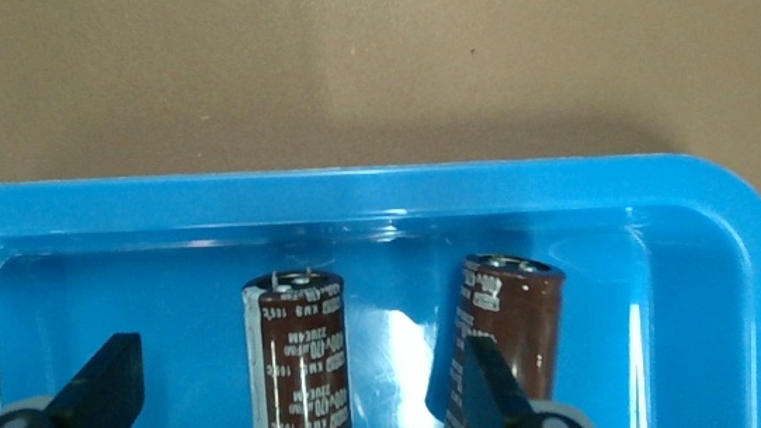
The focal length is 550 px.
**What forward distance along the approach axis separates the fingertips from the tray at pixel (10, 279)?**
10 mm

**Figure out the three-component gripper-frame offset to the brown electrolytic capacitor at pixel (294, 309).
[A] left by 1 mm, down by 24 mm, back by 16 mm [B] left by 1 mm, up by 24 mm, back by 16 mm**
B

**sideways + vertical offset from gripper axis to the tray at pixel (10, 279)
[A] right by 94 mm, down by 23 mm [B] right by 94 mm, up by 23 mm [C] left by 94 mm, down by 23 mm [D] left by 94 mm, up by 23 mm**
D

